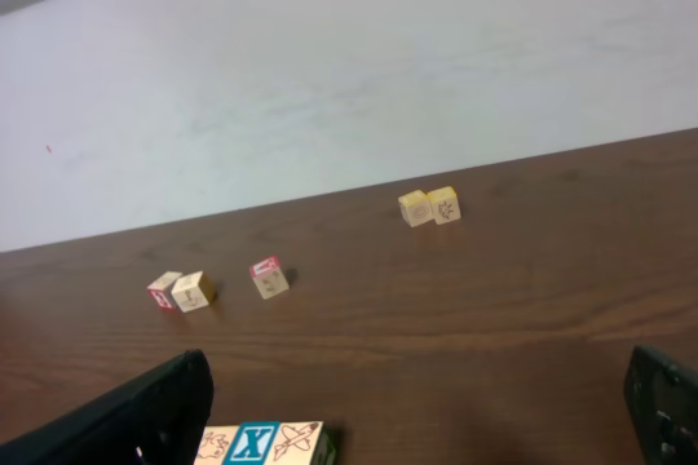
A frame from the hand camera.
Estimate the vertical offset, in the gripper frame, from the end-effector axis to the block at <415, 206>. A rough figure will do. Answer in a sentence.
It's 4 inches down in the gripper's frame.

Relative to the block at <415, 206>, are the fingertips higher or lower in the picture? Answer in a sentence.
The fingertips are lower in the picture.

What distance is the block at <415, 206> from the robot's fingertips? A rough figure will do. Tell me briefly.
16 inches in a straight line.

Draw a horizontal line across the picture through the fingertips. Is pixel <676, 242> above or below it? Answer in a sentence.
In the picture, pixel <676, 242> is above the fingertips.

